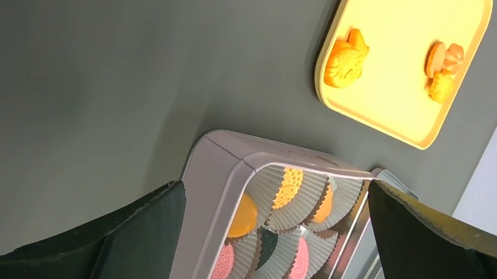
Moving the gripper 0.4 m ahead, are its fingertips left short of the orange cookie at (x=436, y=56)? Write 1 for yes and 0 for no. Answer: 0
Versus the yellow tray at (x=402, y=18), is the pink cookie at (x=299, y=269) further right or further left in the image? Answer: left
Is advancing the gripper 0.53 m too little to take its fingertips up to the yellow tray at (x=402, y=18)? Write 1 for yes and 0 for no. Answer: 0
Someone wants to drag the pink cookie at (x=299, y=269) to the orange cookie at (x=436, y=56). Do they drag it right or left in the picture? Answer: right
If the gripper moves 0.045 m forward, will its fingertips overshoot the pink cookie at (x=299, y=269)? Write 1 for yes and 0 for no. Answer: 1
